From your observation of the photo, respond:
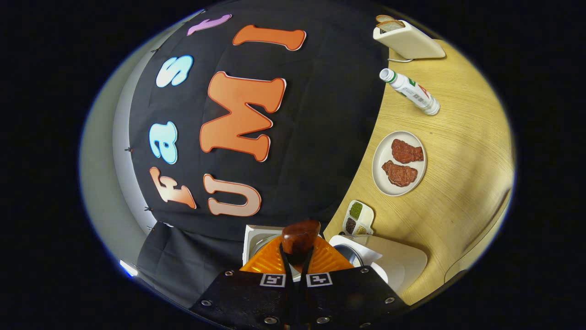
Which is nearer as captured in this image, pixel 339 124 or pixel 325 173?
pixel 339 124

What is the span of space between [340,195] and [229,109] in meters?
0.689

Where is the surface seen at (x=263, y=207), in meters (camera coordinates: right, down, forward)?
(-0.156, 0.234, 0.722)

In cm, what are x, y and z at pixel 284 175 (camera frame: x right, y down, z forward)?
(-4.3, 3.8, 63.8)

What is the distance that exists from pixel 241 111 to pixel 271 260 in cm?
54.0

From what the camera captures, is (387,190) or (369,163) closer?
(387,190)

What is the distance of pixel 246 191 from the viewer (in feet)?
2.176

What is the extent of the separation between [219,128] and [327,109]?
0.427 meters

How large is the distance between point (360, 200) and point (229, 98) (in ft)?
2.237

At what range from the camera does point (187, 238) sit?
0.716 metres

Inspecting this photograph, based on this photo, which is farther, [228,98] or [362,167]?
[362,167]

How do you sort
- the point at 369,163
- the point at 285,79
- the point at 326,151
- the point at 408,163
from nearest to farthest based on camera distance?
the point at 408,163
the point at 285,79
the point at 369,163
the point at 326,151

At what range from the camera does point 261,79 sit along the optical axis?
0.434 m

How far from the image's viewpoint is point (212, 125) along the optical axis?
492 millimetres

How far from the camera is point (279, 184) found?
65.7 centimetres

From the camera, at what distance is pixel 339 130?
1.830 ft

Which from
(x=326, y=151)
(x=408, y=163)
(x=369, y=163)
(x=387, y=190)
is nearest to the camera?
(x=408, y=163)

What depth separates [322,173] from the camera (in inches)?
25.58

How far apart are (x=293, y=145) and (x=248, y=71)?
15.15 inches

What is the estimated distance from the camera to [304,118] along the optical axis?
1.717 feet

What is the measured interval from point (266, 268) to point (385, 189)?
43.9 cm

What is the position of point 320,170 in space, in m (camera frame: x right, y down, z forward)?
(0.116, 0.014, 0.641)

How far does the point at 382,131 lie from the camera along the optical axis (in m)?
0.454
